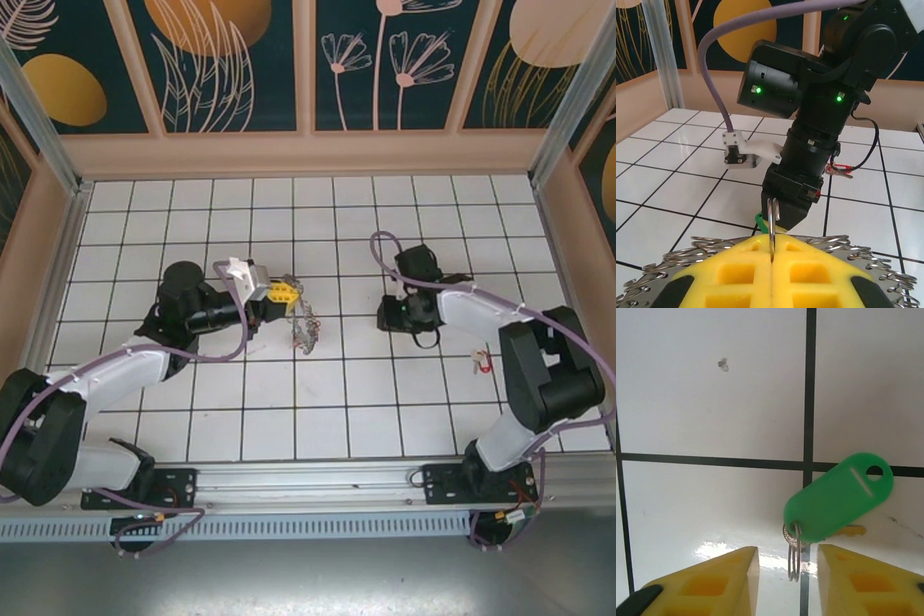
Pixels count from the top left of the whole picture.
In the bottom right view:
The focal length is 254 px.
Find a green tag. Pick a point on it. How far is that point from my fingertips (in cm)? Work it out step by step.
Where the fingertips would meet: at (788, 558), depth ≈ 9.3 cm
Green tag: at (837, 499), depth ≈ 10.2 cm
Forward = object depth − fingertip depth = 10.2 − 9.3 = 0.9 cm
Right of the fingertips ≈ 2.0 cm
Down from the fingertips ≈ -2.0 cm
Straight-line distance = √(forward² + right² + down²) = √(0.9² + 2.0² + (-2.0)²) = 3.0 cm
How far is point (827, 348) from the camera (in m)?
0.10
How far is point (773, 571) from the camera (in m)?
0.12
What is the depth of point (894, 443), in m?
0.10
